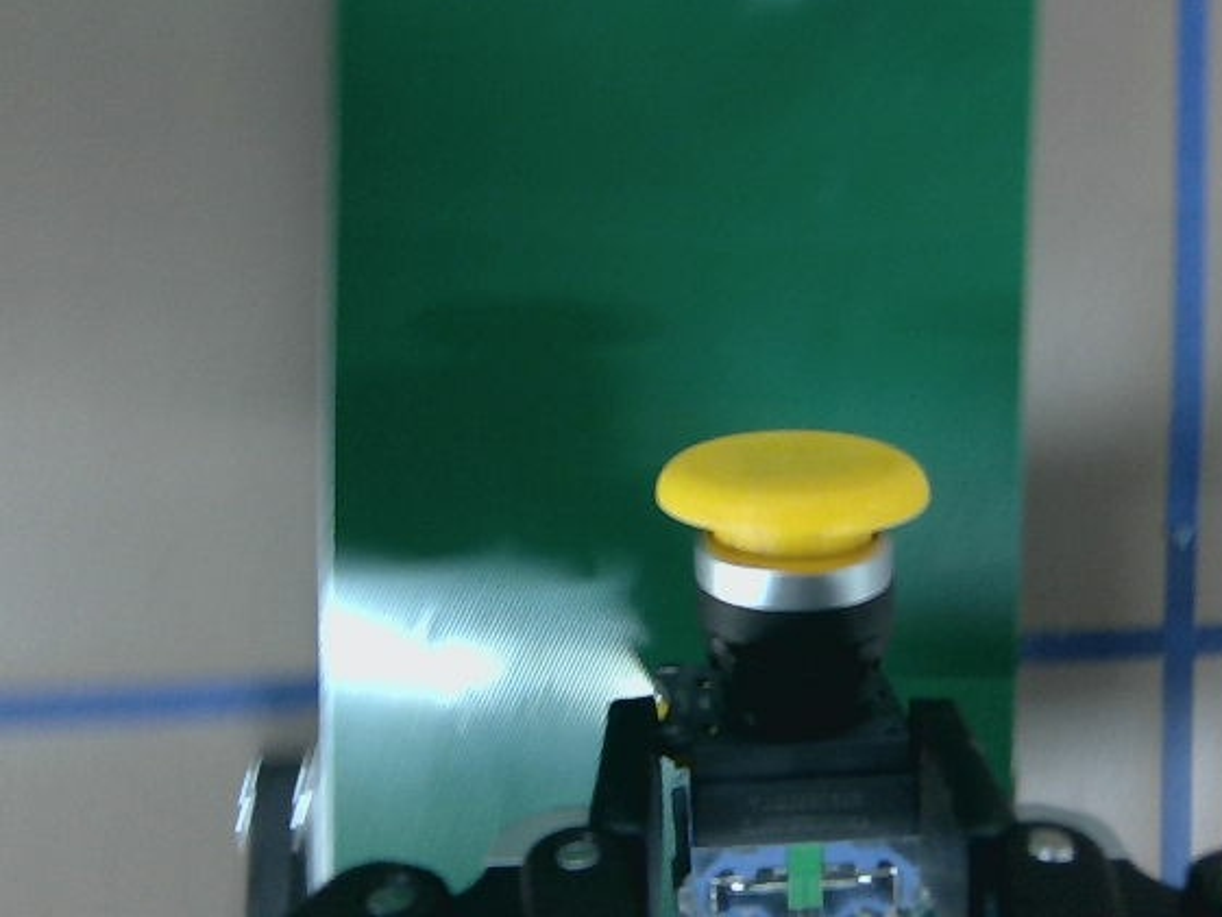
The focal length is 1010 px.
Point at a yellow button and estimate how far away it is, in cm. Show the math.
Location: (776, 493)
Edges: (656, 494), (929, 494)
Apparent size = 929 − 656 = 273 px
True size ≈ 3.9 cm
Distance from the camera = focal length × true size / apparent size = 1010 × 3.9 / 273 = 14.4 cm
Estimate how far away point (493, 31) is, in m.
0.207
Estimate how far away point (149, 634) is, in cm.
28.4
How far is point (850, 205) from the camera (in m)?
0.214
